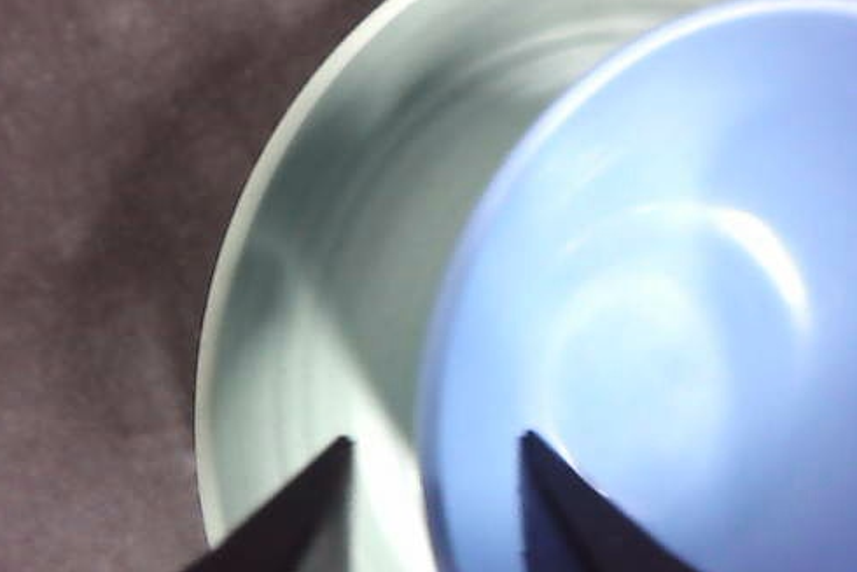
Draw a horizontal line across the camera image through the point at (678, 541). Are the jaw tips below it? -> No.
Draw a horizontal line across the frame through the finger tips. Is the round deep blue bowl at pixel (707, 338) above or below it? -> Above.
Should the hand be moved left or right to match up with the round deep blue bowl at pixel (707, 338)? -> Right.
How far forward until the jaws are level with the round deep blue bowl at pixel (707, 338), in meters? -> 0.06m.
